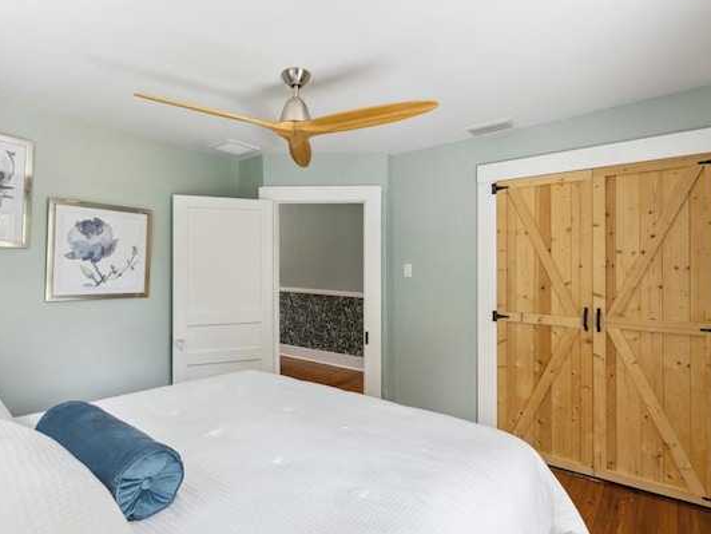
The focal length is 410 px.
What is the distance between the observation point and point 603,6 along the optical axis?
1631 millimetres

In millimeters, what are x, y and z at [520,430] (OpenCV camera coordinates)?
(1190, 1181, 3034)

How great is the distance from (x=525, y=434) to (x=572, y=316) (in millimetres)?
919

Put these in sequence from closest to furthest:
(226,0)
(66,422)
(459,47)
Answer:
(66,422)
(226,0)
(459,47)

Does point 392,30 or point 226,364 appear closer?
point 392,30

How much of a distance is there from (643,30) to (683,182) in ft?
3.49

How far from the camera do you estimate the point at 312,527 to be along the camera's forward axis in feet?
3.29

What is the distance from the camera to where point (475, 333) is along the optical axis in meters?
3.23

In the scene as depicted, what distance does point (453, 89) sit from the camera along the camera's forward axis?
7.72 feet

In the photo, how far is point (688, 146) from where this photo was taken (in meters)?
2.43

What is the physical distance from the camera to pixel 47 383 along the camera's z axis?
255 centimetres

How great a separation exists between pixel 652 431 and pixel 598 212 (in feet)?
4.47

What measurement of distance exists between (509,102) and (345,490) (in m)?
2.36

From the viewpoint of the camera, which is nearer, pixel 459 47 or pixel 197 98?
pixel 459 47

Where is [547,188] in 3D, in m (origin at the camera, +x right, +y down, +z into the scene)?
(1.33, -0.55, 2.91)

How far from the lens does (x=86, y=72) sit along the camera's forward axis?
6.81ft

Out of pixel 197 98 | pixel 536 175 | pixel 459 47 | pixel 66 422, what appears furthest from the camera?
pixel 536 175

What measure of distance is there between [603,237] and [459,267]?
3.26ft

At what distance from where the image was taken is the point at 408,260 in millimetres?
3593

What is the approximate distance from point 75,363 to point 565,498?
115 inches

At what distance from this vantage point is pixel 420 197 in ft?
11.5

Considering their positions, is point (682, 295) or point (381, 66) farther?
point (682, 295)

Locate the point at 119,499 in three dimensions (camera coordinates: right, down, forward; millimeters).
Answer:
(-590, 580, 1000)
